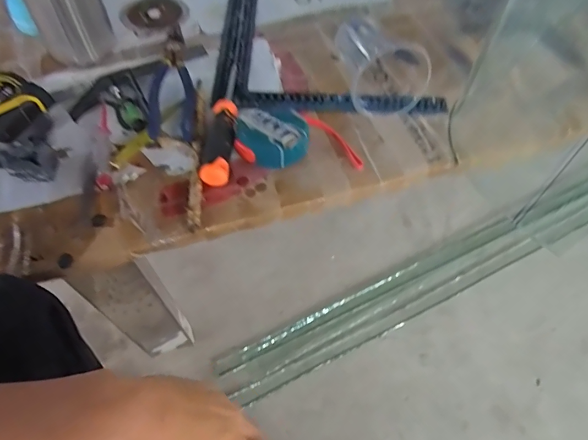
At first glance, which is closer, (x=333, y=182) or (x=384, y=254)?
(x=333, y=182)

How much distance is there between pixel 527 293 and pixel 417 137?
1.755 ft

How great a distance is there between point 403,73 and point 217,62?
246 mm

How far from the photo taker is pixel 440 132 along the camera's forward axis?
1.634 ft

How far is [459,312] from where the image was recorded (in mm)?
816

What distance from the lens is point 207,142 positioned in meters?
0.464

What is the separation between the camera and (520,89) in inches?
22.24

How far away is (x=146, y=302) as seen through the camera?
0.756m

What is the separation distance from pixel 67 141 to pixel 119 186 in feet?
0.350

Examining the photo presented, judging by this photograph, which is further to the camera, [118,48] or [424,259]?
[424,259]

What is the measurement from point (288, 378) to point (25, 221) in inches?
19.96

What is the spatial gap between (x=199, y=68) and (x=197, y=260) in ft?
1.319

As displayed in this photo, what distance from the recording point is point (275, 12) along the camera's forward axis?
0.623 m

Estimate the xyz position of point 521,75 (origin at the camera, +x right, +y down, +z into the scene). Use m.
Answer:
(0.304, -0.194, 0.558)

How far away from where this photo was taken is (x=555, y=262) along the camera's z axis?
873 millimetres

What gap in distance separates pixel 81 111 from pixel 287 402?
1.840ft

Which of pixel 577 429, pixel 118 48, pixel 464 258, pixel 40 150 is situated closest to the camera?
pixel 40 150

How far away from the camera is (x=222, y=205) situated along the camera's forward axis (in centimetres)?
43.8

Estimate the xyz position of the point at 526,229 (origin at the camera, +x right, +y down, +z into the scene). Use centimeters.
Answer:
(50.9, 2.0, 91.3)

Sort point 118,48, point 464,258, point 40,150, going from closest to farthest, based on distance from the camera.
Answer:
point 40,150, point 118,48, point 464,258

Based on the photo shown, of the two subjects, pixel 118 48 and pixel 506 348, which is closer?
pixel 118 48

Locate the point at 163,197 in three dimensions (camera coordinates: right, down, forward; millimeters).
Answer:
(-137, -23, 438)

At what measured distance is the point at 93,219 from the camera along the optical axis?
42.3cm
